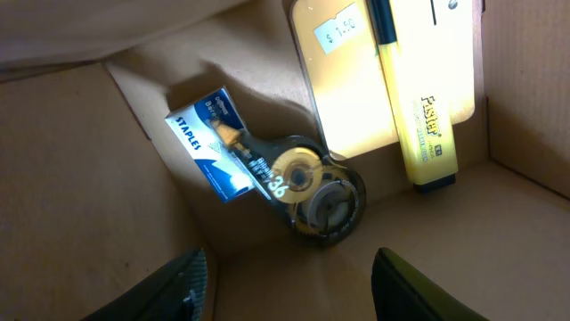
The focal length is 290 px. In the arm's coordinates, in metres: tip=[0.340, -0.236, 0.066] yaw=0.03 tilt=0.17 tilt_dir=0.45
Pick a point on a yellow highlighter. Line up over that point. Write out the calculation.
Yellow highlighter: pixel (420, 106)
Going straight down, the gripper lands at: (269, 194)
Error right in the image ≈ 0.069 m
Error up in the image ≈ 0.040 m
Image right, in the arm's axes = (cos(yaw), sin(yaw)) = (cos(0.03), sin(0.03)) = (1.000, 0.030)
Image up, in the arm's axes = (-sin(yaw), cos(yaw)) = (-0.030, 1.000)
Move = error right × image right + error up × image up = 0.069 × (1.000, 0.030) + 0.040 × (-0.030, 1.000) = (0.068, 0.042) m
New position = tip + move = (0.340, -0.236) + (0.068, 0.042) = (0.408, -0.194) m
Distance to move = √(0.068² + 0.042²) = 0.080 m
Lined up before the move (within 0.02 m)? 0.080 ≥ 0.02, so no
